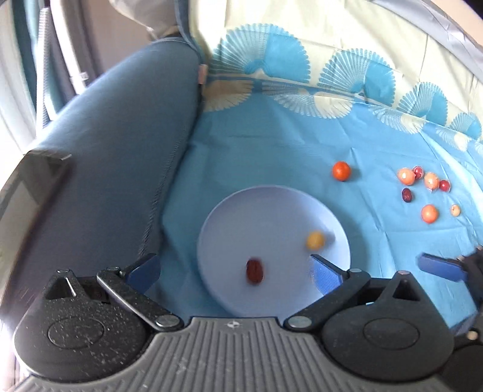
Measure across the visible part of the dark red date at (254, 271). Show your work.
True size ≈ 3.3 cm
Edges: (254, 258), (254, 285)
Size in the image = 285 − 258 = 27 px
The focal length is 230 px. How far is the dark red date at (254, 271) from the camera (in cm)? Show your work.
Depth = focal length × true size ÷ size in the image = 230 × 3.3 ÷ 27 = 28.1 cm
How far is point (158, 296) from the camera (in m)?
0.242
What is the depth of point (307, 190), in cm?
36.5
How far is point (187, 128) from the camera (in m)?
0.434
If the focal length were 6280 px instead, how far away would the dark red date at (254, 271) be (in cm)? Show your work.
Depth = focal length × true size ÷ size in the image = 6280 × 3.3 ÷ 27 = 767.6 cm
